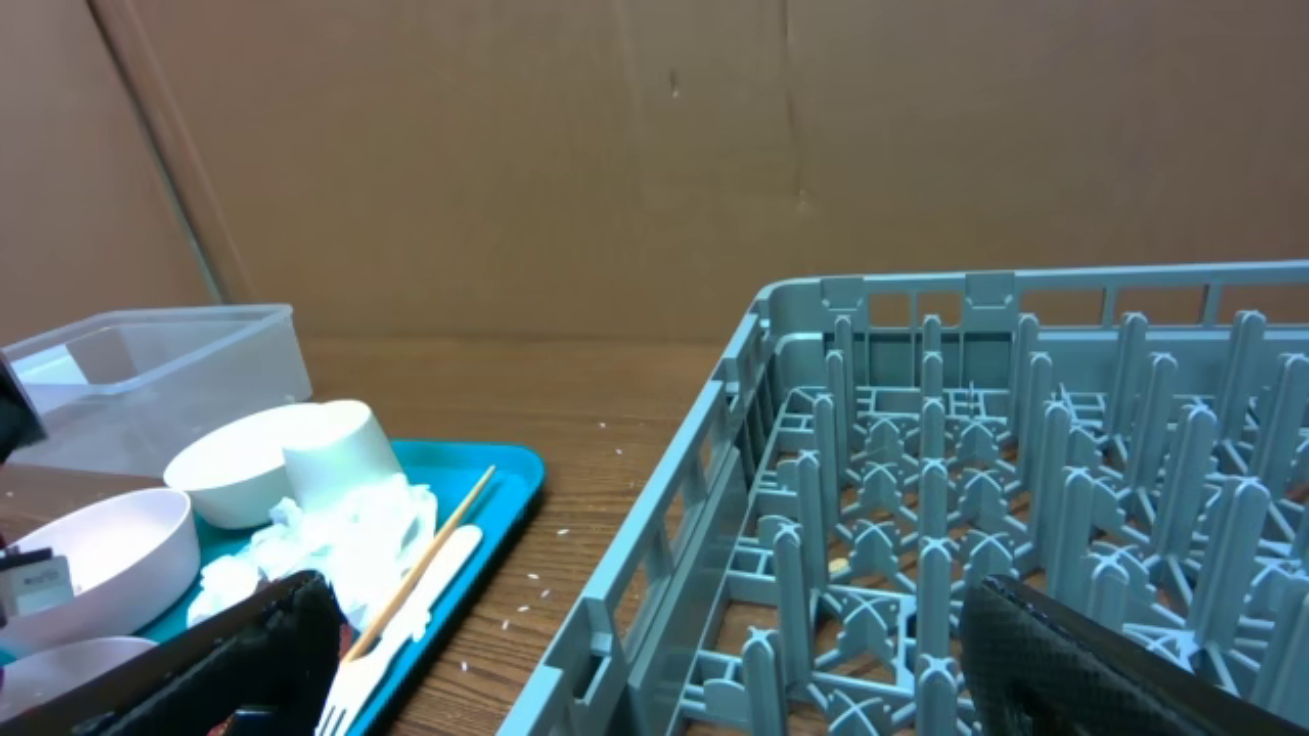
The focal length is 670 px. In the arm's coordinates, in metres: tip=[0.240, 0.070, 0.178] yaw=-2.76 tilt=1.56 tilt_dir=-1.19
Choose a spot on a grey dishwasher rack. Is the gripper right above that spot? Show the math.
Grey dishwasher rack: pixel (819, 330)
Spot straight below the gripper: below the image
Gap right in the image ~ 0.103 m
Gap up in the image ~ 0.373 m
Image right, in the arm's axes = (cos(yaw), sin(yaw)) = (cos(-2.76), sin(-2.76)) = (-0.928, -0.372)
Image up, in the arm's axes = (-sin(yaw), cos(yaw)) = (0.372, -0.928)
Move = gap right * image right + gap up * image up = 0.103 * (-0.928, -0.372) + 0.373 * (0.372, -0.928) = (0.043, -0.384) m
Target = tip + move = (0.240, 0.070) + (0.043, -0.384) = (0.283, -0.314) m
Length of the move = sqrt(0.043**2 + (-0.384)**2) = 0.386 m
Lined up (within 0.02 m)? 0.386 >= 0.02, so no
